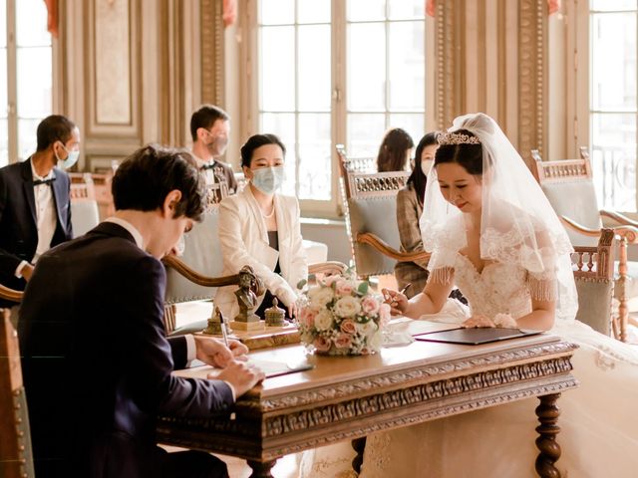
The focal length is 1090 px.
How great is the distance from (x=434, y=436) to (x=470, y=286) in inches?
27.2

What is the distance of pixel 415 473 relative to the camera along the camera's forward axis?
10.9 feet

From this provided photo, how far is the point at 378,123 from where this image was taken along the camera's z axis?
27.0 ft

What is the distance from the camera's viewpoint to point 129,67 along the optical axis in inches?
351

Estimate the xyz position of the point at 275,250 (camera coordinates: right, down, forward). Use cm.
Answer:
(-19, 5, 483)

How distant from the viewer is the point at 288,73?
28.0ft

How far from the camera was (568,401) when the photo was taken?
128 inches

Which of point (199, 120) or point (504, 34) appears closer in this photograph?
point (199, 120)

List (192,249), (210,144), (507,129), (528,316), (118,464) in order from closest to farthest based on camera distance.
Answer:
1. (118,464)
2. (528,316)
3. (192,249)
4. (210,144)
5. (507,129)

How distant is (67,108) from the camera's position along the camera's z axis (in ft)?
30.3

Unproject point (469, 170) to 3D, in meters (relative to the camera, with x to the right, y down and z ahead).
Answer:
(0.51, -0.23, 3.71)

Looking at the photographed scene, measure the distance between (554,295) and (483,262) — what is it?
31cm

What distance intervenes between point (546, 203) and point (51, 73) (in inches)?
262

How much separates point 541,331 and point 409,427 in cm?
50

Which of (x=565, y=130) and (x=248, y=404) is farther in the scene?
(x=565, y=130)

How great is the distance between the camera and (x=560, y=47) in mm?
7367

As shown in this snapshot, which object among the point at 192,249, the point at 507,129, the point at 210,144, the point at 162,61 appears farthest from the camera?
the point at 162,61

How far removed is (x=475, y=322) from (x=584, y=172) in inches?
144

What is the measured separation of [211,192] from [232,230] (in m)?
0.50

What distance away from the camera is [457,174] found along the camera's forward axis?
146 inches

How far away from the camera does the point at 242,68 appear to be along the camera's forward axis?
28.5ft

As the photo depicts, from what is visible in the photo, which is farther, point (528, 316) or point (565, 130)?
point (565, 130)

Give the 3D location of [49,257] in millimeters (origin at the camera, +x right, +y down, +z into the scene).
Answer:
(-577, 39, 2344)
